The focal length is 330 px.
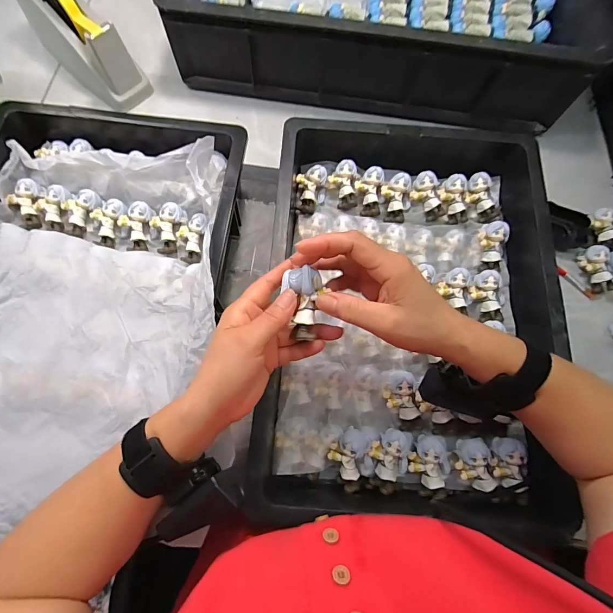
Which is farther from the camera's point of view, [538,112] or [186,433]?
[538,112]

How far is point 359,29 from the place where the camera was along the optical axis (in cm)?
42.9

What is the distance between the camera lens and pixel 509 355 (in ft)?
0.850

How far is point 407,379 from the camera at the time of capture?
35.8cm

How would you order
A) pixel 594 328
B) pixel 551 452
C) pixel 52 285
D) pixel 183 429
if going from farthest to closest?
pixel 594 328
pixel 52 285
pixel 551 452
pixel 183 429

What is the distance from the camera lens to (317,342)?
281 mm

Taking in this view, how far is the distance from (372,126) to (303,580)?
447mm

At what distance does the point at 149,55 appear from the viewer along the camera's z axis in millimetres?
557

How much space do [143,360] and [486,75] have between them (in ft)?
1.799

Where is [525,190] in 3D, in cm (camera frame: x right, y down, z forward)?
(25.9, -13.7, 41.3)

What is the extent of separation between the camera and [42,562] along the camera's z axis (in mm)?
213

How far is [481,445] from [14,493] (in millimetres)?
435

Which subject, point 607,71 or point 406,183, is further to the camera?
point 607,71

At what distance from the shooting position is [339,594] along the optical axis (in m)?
0.198

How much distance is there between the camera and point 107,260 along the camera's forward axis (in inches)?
14.45

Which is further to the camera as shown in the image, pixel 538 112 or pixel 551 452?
pixel 538 112

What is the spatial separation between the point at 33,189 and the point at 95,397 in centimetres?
27.2

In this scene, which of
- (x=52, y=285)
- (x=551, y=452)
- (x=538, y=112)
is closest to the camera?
(x=551, y=452)

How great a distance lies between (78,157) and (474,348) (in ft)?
1.549

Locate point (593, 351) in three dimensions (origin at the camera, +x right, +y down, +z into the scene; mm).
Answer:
(348, 56, 418)

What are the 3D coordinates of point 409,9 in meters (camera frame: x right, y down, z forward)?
(0.153, -0.443, 0.525)

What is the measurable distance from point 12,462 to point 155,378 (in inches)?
6.01

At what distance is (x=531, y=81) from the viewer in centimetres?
44.4
